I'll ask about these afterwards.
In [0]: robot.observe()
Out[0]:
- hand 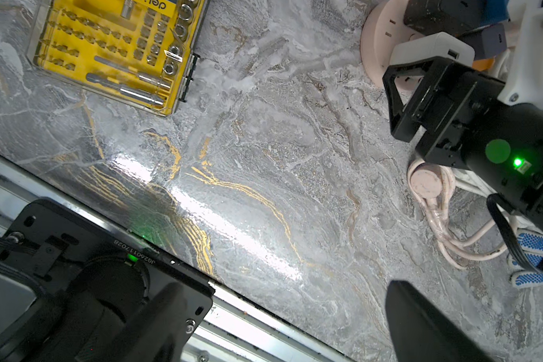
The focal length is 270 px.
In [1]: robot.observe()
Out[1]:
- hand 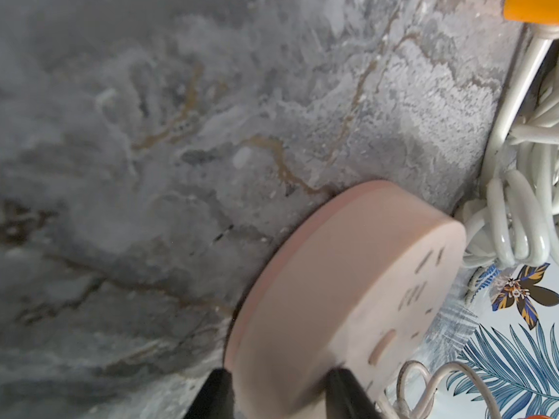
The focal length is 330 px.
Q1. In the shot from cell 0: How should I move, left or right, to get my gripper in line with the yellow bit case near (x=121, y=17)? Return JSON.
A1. {"estimate": "left"}

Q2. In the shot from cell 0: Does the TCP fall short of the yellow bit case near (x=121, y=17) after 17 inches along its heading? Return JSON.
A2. {"estimate": false}

